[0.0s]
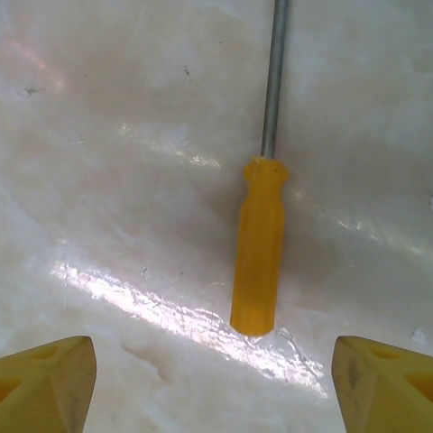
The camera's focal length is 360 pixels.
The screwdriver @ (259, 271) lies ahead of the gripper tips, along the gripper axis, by four centimetres.
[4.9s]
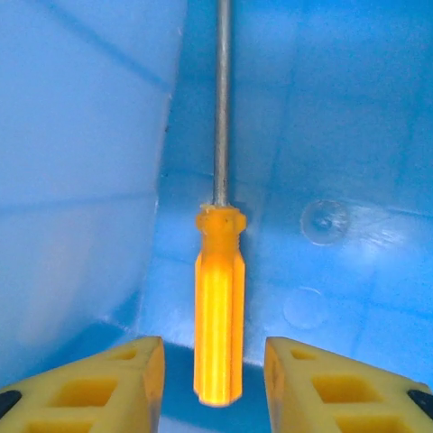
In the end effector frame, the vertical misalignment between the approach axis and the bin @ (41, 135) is six centimetres up.
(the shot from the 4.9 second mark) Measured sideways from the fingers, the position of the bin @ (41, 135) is four centimetres left.
